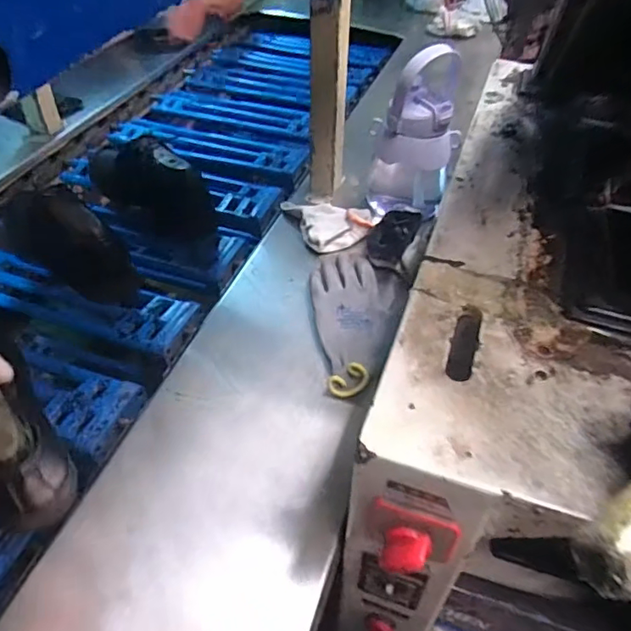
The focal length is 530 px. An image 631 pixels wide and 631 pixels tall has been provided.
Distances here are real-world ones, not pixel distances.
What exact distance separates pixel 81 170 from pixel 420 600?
849mm

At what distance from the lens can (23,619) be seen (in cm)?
41.6

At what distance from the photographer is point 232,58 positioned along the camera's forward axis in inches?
51.58

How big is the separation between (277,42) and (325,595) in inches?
52.19

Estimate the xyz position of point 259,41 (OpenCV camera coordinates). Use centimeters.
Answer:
(-14.5, -70.3, 137.3)

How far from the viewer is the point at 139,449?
506 millimetres

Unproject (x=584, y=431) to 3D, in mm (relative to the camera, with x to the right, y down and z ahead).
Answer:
(180, 77, 356)

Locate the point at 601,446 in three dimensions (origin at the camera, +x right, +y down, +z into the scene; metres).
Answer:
(0.187, 0.086, 0.349)

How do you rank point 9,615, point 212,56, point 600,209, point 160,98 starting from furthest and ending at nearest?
point 212,56, point 160,98, point 600,209, point 9,615

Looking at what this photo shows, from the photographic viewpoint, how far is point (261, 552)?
0.460 m

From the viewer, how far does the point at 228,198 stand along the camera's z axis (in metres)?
0.866

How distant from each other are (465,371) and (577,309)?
119 millimetres

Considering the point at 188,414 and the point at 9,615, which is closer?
the point at 9,615

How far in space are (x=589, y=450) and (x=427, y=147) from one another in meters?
0.472

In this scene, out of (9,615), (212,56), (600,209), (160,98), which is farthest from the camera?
(212,56)

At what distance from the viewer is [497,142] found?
647 millimetres

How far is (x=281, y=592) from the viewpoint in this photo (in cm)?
43.8

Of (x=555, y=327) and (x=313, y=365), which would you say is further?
(x=313, y=365)

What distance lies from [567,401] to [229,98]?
3.313ft

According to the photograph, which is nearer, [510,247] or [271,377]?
[510,247]

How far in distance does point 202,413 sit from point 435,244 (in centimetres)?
28.3

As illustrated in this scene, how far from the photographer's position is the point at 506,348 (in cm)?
40.8

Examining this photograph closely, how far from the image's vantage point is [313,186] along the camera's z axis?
2.664ft
